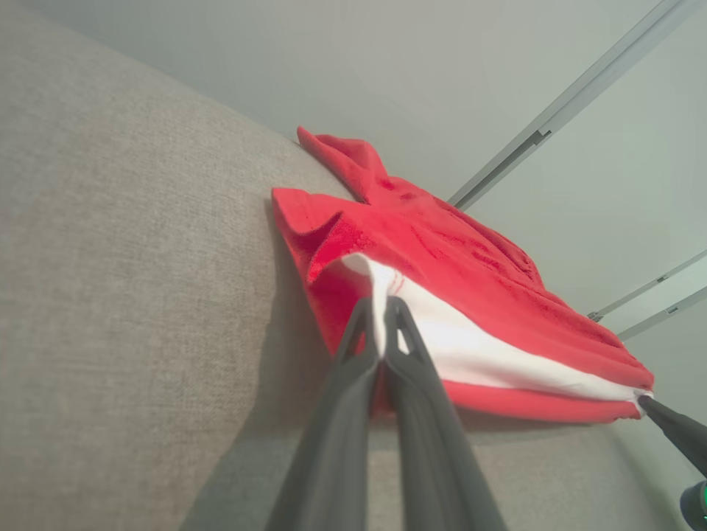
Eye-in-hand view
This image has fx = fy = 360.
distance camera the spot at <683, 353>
42.5 inches

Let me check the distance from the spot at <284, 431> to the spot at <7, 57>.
8.3 inches

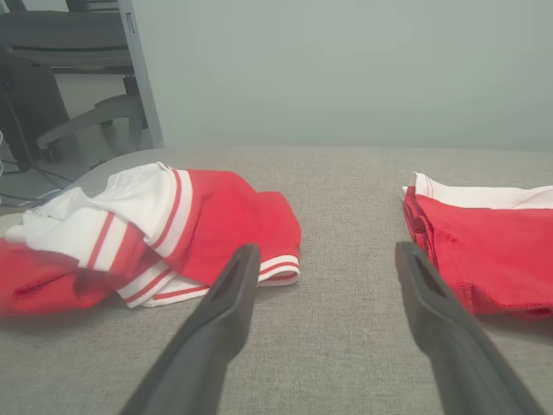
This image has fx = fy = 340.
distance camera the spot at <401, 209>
12.1 inches

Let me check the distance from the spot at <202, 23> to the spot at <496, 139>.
25.1 inches

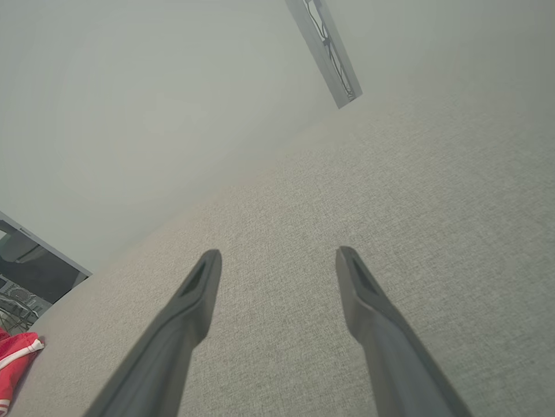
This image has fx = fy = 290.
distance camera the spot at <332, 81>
27.0 inches

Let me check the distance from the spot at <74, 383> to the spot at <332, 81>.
28.6 inches

